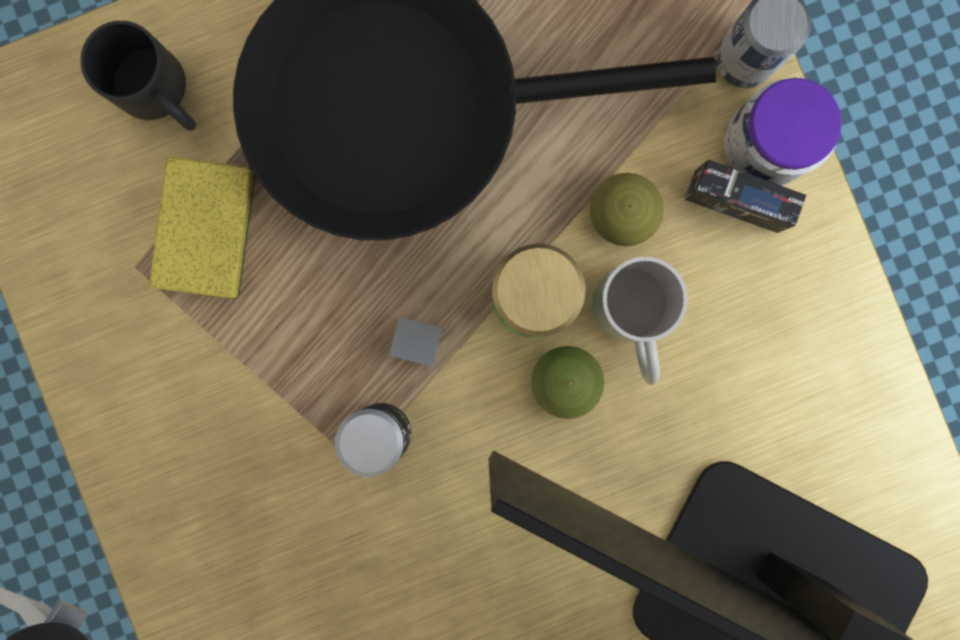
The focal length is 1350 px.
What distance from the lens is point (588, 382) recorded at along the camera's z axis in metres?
1.13

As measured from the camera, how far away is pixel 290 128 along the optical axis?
118.3cm

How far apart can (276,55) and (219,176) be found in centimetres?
11.7

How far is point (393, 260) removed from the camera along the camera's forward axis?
3.884 ft

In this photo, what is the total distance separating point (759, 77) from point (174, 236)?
0.51 metres

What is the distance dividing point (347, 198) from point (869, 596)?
0.57 meters

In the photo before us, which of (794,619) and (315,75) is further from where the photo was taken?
(315,75)

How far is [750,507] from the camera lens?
117.1 cm

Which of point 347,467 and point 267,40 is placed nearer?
point 347,467

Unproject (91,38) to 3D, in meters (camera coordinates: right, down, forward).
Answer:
(-0.315, -0.228, 1.097)

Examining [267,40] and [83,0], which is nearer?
[267,40]

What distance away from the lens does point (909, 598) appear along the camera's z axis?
116.9 centimetres

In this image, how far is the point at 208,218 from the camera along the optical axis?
1.16m

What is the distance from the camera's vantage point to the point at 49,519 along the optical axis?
1884mm

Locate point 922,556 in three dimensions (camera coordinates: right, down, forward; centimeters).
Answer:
(38.6, 20.6, 118.0)

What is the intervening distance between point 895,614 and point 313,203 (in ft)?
2.02

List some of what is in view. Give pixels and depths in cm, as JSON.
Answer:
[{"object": "box", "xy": [745, 197], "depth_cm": 111.6}]

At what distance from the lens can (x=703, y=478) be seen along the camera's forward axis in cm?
117.2
